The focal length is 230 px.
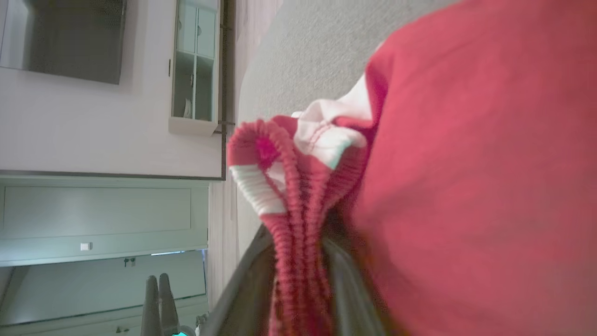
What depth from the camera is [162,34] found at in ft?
6.578

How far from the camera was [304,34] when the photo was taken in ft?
0.743

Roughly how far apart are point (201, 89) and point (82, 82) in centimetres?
90.8

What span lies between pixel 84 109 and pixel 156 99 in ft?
1.728

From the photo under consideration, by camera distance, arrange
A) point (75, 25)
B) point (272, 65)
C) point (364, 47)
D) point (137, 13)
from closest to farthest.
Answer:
1. point (364, 47)
2. point (272, 65)
3. point (75, 25)
4. point (137, 13)

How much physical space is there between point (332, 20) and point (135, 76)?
2.374 m

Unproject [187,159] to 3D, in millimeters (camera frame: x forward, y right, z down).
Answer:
(2084, -1016, -244)

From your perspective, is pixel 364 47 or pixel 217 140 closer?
pixel 364 47

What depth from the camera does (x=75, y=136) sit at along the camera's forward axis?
5.381ft

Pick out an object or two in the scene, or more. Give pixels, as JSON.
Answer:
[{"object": "red ribbed band", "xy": [289, 196]}]

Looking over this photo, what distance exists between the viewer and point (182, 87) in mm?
1900

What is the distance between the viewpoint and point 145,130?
1955mm

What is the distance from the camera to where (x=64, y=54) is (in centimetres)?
162.3

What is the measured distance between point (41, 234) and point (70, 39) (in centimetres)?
187.5

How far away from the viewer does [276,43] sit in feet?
0.999

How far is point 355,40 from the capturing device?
15.6cm

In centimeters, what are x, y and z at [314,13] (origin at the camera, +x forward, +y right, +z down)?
(21.1, 1.5, -16.2)

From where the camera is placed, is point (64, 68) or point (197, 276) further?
point (197, 276)
